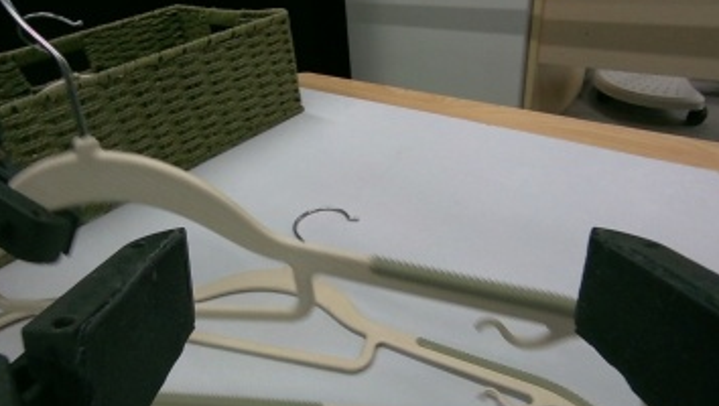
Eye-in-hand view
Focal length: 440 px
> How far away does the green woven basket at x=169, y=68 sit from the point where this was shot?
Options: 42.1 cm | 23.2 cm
42.1 cm
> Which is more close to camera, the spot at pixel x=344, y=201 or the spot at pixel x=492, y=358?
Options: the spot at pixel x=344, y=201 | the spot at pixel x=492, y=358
the spot at pixel x=492, y=358
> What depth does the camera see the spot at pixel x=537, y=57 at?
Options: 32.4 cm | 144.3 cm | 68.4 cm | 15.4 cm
144.3 cm
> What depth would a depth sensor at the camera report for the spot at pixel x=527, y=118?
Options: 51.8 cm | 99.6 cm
51.8 cm
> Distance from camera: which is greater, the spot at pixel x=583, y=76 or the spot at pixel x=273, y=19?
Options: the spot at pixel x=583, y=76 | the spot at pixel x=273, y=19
the spot at pixel x=583, y=76
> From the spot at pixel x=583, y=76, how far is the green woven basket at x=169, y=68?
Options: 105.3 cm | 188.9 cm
188.9 cm
